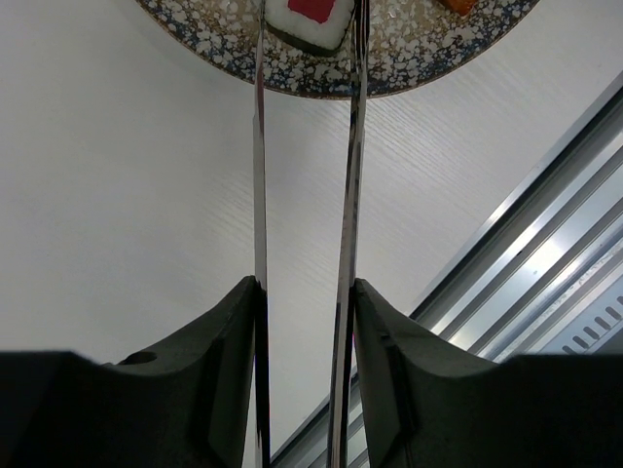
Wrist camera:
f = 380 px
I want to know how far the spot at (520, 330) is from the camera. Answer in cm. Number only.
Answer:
29.5
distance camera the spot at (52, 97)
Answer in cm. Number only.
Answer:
21.7
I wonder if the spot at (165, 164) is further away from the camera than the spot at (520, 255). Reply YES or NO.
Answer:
NO
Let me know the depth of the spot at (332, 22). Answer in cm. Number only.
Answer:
18.2
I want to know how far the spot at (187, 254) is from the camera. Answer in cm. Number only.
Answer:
25.6
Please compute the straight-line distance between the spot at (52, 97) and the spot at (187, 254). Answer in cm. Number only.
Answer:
12.0
